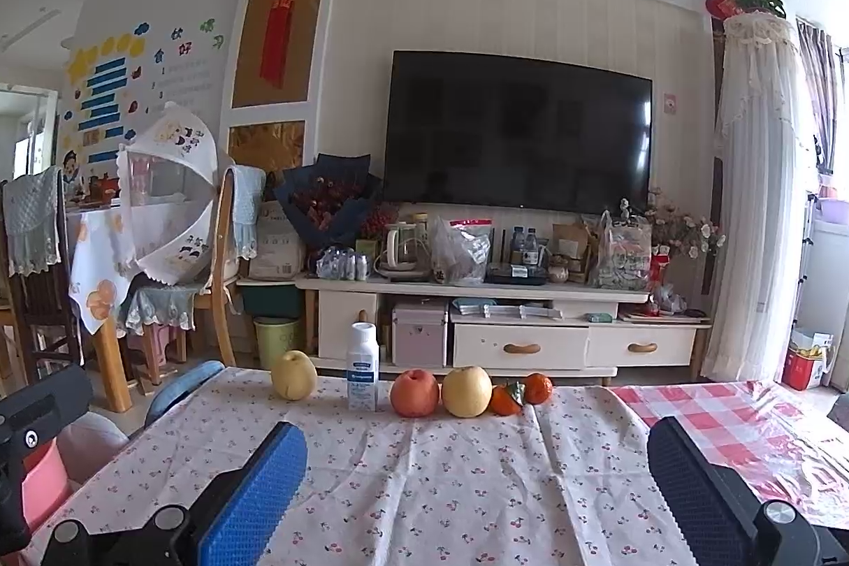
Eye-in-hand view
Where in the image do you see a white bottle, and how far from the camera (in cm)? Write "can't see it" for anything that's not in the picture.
[363, 367], 64cm

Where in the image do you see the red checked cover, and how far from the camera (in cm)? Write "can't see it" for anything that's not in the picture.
[757, 437], 59cm

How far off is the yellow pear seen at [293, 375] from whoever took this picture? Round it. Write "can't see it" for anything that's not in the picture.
64cm

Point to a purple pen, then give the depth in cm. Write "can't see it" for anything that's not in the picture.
can't see it

